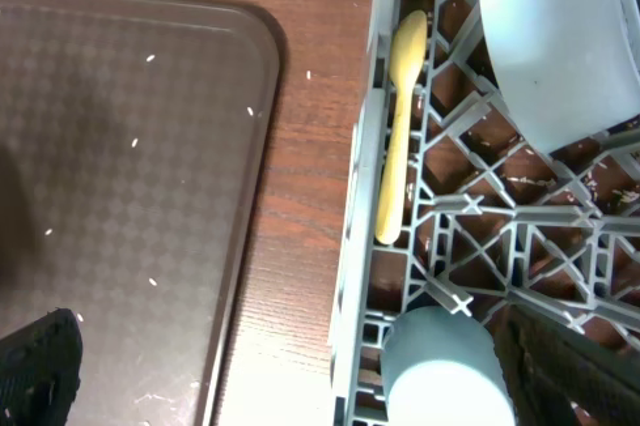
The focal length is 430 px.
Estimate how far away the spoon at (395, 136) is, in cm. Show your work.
True size ≈ 15.4 cm
Endpoints: (381, 242), (413, 12)
Size in the image = √((413 - 381)² + (242 - 12)²) = 232 px
Distance from the camera = focal length × true size / size in the image = 430 × 15.4 / 232 = 28.5 cm
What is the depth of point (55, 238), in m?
0.351
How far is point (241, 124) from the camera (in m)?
0.331
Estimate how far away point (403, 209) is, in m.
0.299
